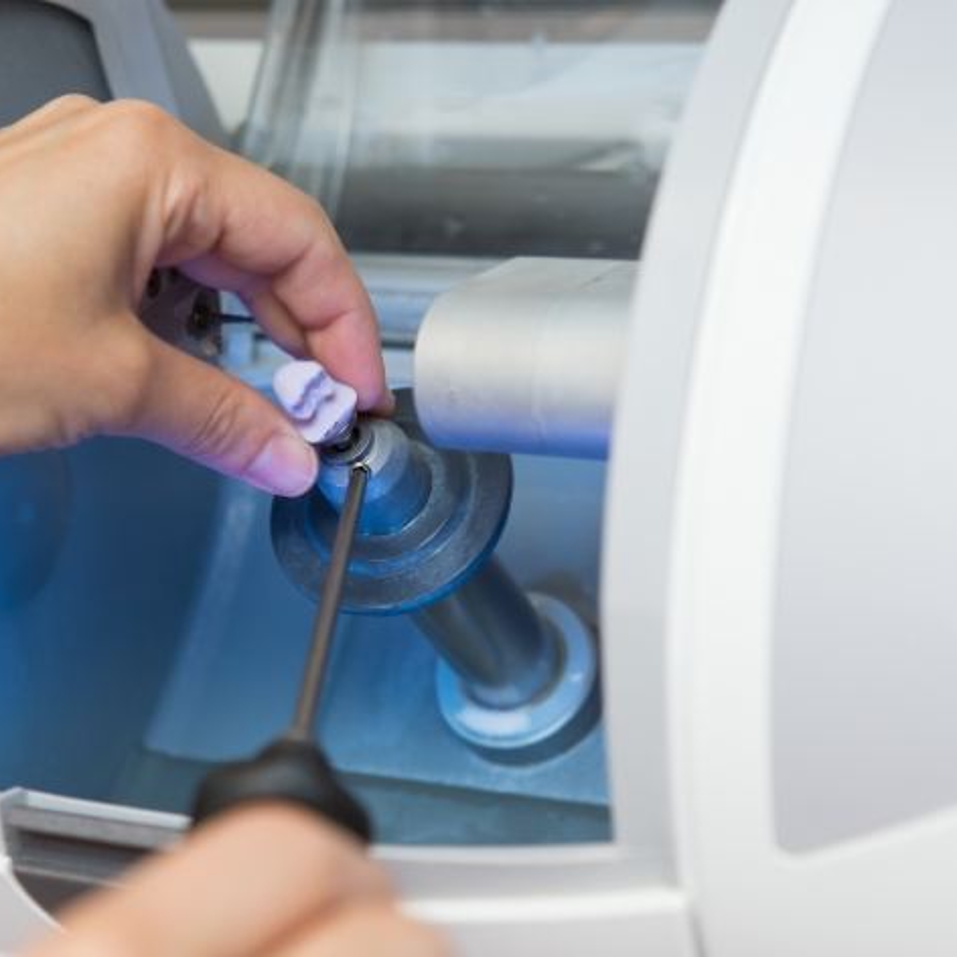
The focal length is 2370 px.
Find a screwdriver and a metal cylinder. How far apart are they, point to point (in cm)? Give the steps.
Screwdriver: at (299, 741), depth ~ 48.5 cm
Metal cylinder: at (526, 357), depth ~ 55.5 cm
Difference in the image plane ~ 9.7 cm
Depth difference = 55.5 - 48.5 = 7.0 cm
Distance = sqrt(difference in the image plane**2 + depth difference**2) = sqrt(9.7**2 + 7.0**2) = 12.0 cm
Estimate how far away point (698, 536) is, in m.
0.485
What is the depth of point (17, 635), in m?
0.685
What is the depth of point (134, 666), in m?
0.750
